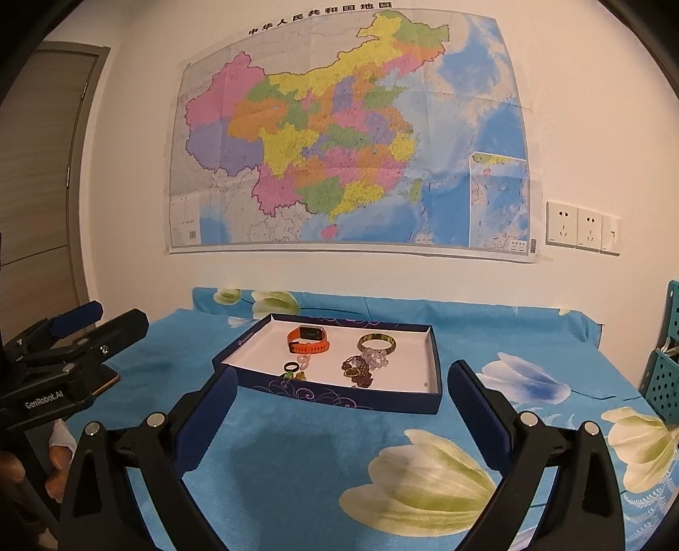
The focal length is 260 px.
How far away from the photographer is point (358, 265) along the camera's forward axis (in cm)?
52.4

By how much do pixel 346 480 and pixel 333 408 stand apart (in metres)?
0.103

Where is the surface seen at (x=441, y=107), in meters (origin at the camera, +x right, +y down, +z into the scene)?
(0.197, -0.366, 0.388)

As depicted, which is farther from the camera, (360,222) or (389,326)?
(360,222)

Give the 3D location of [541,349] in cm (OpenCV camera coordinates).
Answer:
(36.0, 10.1, 36.0)

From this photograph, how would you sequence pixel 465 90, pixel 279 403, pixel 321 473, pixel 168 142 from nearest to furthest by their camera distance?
pixel 321 473 → pixel 279 403 → pixel 465 90 → pixel 168 142

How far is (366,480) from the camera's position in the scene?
18.6 cm

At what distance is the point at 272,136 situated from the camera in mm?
488

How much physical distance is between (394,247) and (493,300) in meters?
0.236

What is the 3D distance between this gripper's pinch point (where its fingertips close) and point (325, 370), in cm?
24.1

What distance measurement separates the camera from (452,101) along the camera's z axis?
37.8cm

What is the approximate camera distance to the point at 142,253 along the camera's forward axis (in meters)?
0.696

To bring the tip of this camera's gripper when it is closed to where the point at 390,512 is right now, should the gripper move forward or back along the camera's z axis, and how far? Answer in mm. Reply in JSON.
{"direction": "forward", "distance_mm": 21}

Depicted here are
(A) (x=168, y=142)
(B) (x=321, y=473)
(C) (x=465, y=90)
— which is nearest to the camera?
(B) (x=321, y=473)

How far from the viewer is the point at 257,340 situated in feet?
1.428

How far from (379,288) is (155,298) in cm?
74.1

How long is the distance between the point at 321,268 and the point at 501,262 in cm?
37.5

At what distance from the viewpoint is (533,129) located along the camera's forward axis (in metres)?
0.344

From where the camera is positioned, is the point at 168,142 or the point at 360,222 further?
the point at 168,142

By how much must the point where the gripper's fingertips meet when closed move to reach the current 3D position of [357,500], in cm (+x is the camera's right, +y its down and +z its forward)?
(1.3, 13.5, 3.5)

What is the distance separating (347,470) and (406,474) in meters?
0.054

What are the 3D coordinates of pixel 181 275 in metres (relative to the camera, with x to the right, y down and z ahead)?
(-0.471, -0.052, 0.663)

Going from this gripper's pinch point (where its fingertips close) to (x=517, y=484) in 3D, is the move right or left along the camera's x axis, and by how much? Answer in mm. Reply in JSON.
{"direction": "right", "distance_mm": 40}

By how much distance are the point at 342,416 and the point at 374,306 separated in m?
0.277

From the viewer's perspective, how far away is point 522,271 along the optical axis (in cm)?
43.7

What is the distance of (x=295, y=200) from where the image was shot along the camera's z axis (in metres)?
0.518

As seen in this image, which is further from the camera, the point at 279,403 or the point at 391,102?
the point at 391,102
